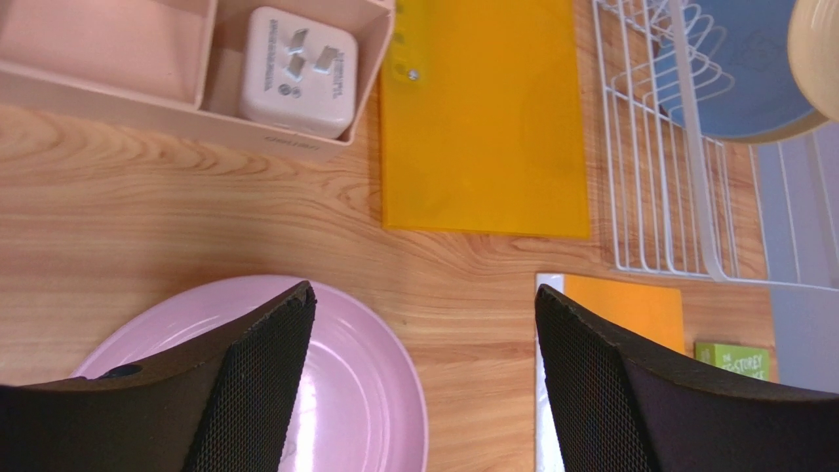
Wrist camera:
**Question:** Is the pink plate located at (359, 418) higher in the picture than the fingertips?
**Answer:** No.

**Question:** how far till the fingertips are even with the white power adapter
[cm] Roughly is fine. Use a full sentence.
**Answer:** Projected onto the approach axis, the distance from the fingertips to the white power adapter comes to 13 centimeters.

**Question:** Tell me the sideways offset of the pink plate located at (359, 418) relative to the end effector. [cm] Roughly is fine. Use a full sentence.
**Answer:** The arm's lateral step to align the jaws with the pink plate is 4 centimeters to the left.

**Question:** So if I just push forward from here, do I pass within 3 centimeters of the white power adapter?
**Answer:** No

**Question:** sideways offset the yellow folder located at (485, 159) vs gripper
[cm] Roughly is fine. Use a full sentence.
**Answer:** Centering the tool tip on the yellow folder located at (485, 159) calls for a sideways translation of 5 centimeters to the right.

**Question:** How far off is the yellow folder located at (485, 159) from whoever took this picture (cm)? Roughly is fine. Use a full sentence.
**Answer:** From the lens, the yellow folder located at (485, 159) is about 35 centimeters away.

